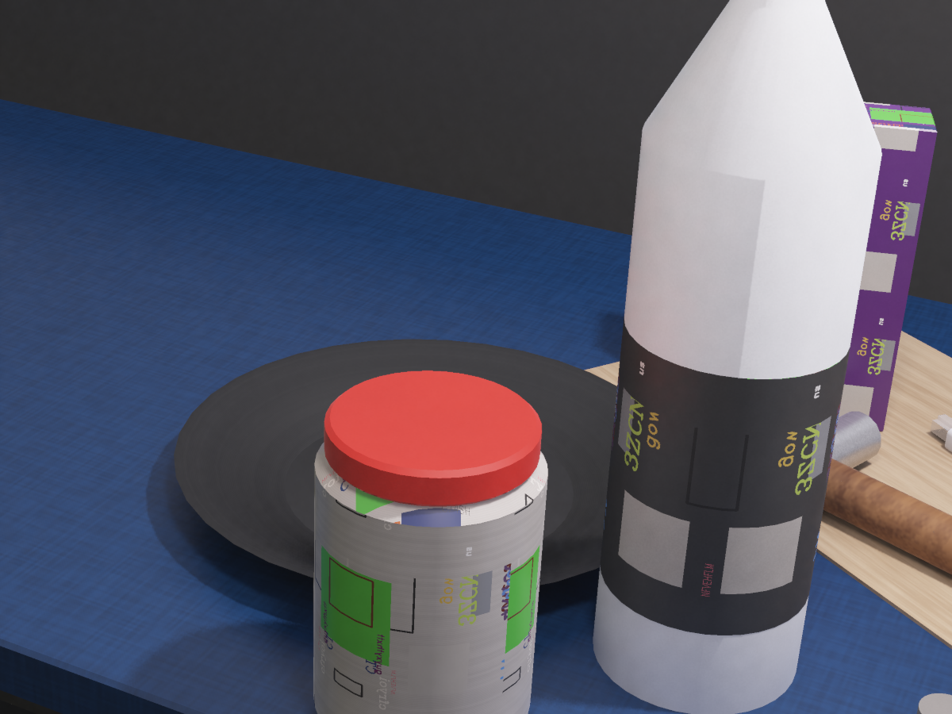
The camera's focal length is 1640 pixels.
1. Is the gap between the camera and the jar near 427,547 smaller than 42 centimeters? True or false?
False.
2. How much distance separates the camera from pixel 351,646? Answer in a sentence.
Pixel 351,646 sits 61.4 centimeters from the camera.
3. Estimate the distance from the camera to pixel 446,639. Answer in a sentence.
Judging by eye, pixel 446,639 is 60.2 centimeters from the camera.
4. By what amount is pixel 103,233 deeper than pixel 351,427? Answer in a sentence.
Along the optical axis, pixel 103,233 is offset behind pixel 351,427 by 49.7 centimeters.
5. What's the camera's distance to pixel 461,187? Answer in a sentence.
From where the picture was taken, pixel 461,187 is about 132.3 centimeters away.
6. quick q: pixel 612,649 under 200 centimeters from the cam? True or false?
True.
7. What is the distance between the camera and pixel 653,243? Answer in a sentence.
From the lens, pixel 653,243 is about 60.5 centimeters away.
